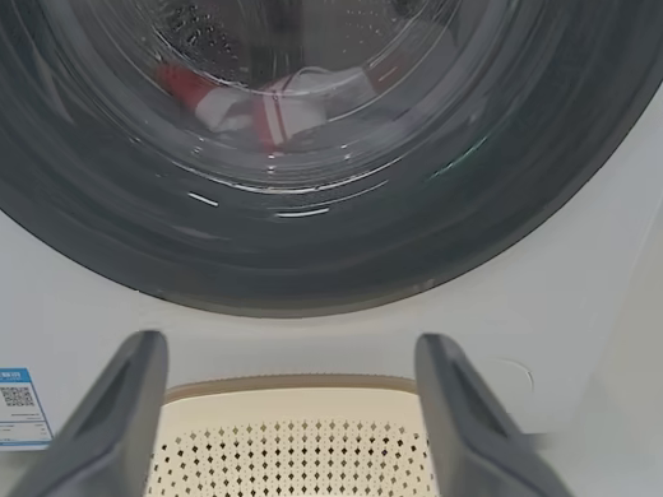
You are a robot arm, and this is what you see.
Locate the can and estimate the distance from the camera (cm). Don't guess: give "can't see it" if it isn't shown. can't see it
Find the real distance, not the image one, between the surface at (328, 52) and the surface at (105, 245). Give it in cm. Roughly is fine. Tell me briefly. Roughly 21 centimetres.
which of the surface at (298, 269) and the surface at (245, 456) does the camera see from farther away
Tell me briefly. The farther one is the surface at (245, 456).
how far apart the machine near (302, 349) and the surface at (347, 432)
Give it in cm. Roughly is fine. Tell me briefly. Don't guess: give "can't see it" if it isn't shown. roughly 8 centimetres
